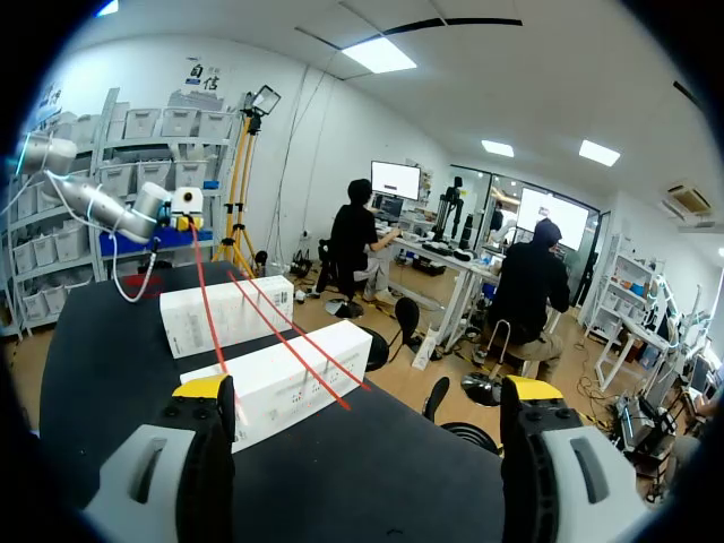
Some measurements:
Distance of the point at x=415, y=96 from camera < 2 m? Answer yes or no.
No.

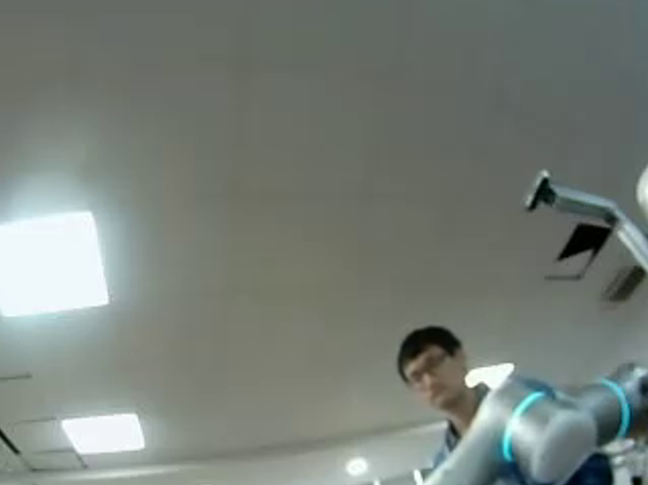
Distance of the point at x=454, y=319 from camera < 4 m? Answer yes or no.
Yes.

